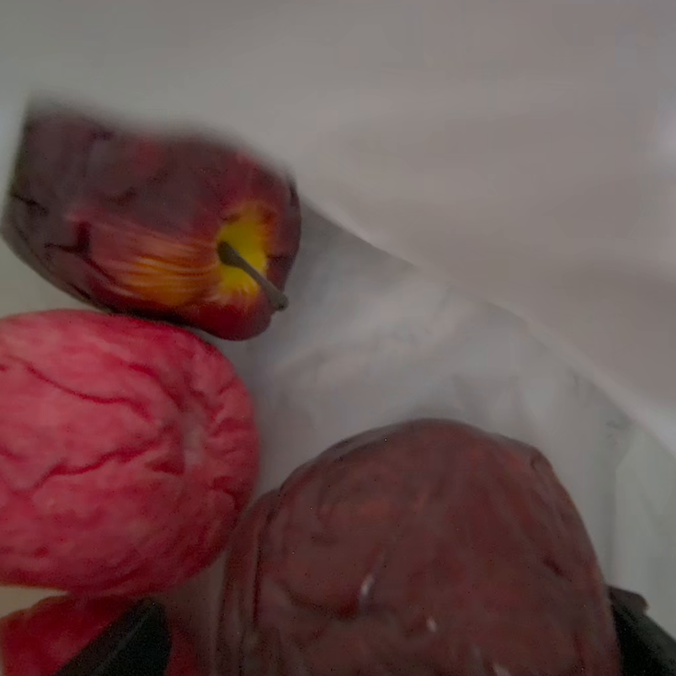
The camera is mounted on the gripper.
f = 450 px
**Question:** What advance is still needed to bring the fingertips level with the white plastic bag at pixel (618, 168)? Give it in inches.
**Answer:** Close to 2.9 inches.

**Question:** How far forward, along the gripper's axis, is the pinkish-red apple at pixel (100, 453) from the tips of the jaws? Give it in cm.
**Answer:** 1.2 centimetres more.

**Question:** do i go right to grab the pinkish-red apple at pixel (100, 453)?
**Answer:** no

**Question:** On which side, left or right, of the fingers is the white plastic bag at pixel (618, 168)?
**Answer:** That's right.

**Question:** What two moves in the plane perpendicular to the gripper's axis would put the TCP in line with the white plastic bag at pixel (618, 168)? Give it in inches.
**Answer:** The alignment correction needed for the white plastic bag at pixel (618, 168) in the gripper's own frame is 2.7 inches to the right and 3.1 inches up.

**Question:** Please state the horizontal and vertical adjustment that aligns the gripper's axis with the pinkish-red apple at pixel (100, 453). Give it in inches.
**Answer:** The gripper should go 2.2 inches to the left and 1.3 inches up.

